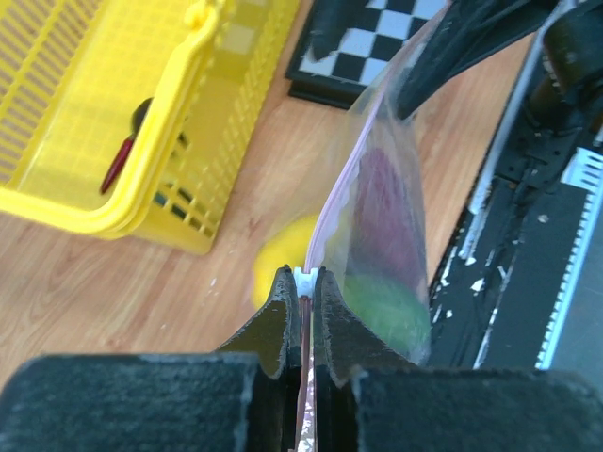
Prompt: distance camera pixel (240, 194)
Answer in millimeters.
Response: 472 mm.

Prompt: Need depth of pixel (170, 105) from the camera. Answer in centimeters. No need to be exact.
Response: 23 cm.

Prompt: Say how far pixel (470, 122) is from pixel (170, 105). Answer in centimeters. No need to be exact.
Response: 37 cm.

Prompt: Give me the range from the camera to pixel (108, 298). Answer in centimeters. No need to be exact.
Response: 45 cm.

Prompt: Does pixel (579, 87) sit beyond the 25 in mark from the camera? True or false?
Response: False.

